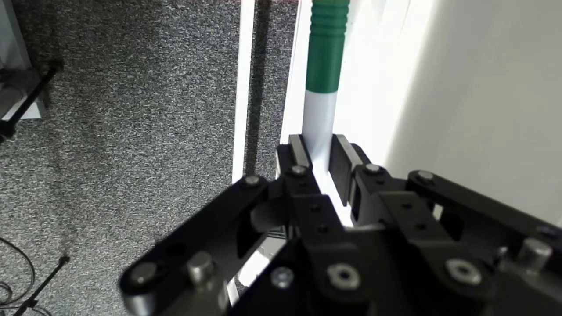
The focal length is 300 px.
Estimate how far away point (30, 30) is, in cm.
71.7
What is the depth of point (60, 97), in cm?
80.2
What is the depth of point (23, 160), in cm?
84.6
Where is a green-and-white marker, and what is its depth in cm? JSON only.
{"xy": [328, 20], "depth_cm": 14.1}
